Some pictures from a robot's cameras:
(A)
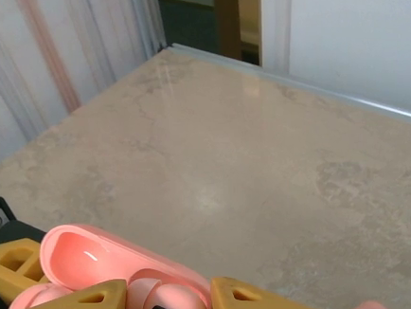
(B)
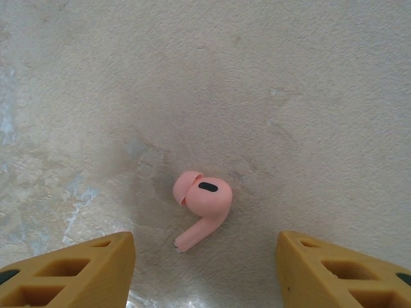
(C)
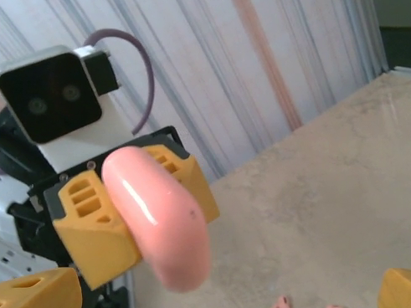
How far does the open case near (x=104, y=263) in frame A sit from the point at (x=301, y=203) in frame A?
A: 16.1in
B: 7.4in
A

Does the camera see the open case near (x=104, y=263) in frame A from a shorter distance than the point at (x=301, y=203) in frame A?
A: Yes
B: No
A

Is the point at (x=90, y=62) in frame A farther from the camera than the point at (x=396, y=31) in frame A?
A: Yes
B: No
A

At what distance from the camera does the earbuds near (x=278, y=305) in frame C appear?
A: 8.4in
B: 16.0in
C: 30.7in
B

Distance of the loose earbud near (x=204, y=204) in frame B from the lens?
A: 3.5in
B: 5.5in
A

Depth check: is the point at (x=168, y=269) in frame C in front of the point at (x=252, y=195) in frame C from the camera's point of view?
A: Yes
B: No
A

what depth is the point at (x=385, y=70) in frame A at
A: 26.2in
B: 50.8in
A

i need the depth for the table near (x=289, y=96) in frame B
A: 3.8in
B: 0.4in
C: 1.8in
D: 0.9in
A

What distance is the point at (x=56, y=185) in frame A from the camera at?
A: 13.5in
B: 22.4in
B

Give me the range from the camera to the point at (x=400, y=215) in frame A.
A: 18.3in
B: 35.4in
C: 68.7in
A

